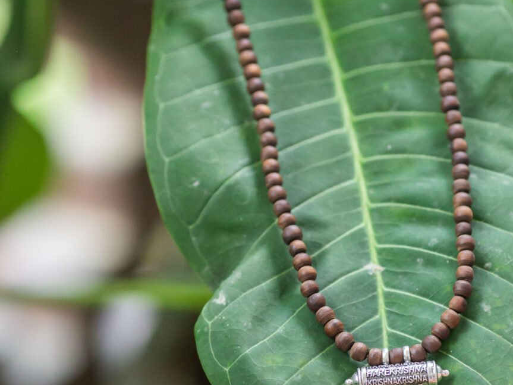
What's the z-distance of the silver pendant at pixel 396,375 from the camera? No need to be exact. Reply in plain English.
The distance between the lens and the silver pendant at pixel 396,375 is 415mm.

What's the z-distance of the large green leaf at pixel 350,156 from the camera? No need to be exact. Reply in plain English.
The distance between the lens and the large green leaf at pixel 350,156 is 455mm.

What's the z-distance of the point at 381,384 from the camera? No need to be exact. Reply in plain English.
The distance between the lens and the point at 381,384 is 416mm.

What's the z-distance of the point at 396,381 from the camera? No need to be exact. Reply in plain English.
The distance between the lens and the point at 396,381 is 415mm.

